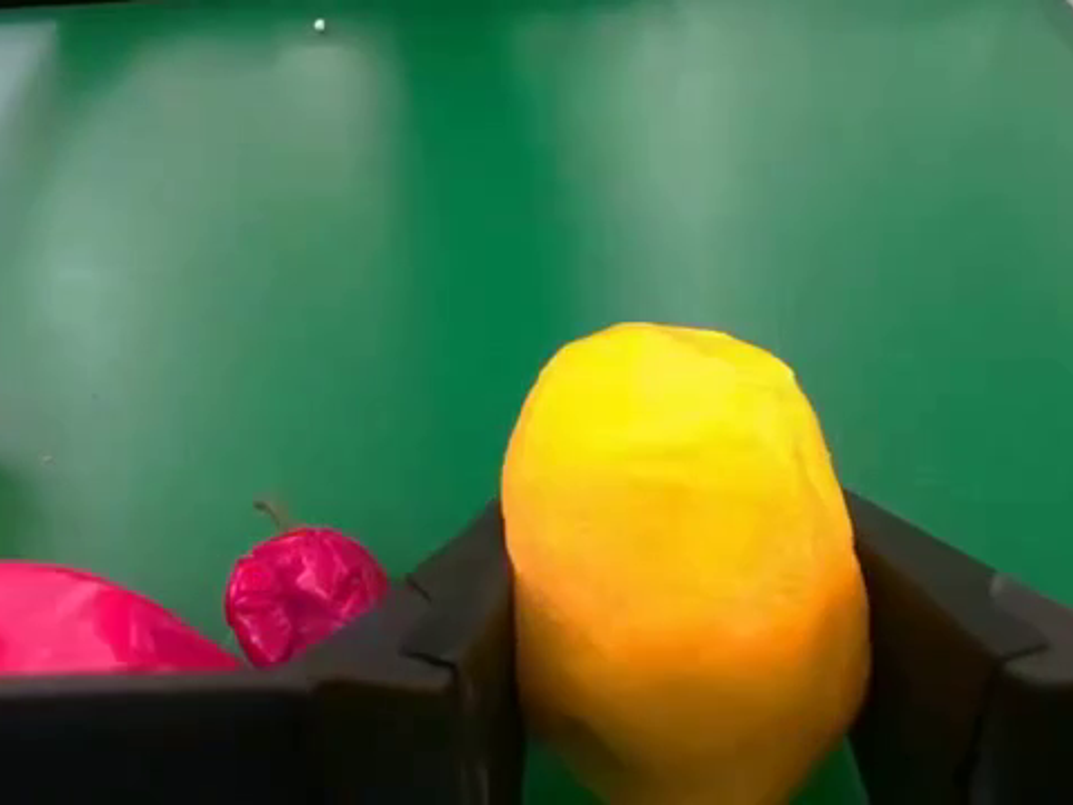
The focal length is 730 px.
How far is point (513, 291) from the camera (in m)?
0.167
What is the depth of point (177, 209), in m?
0.198
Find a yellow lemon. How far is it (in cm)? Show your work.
Location: (689, 591)
Endpoints: (514, 582), (852, 549)
Span in the image = sqrt((852 - 514)**2 + (582 - 549)**2) = 340 px
True span ~ 3.8 cm
Distance = focal length * true span / span in the image = 730 * 3.8 / 340 = 8.2 cm
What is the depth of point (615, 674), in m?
0.075
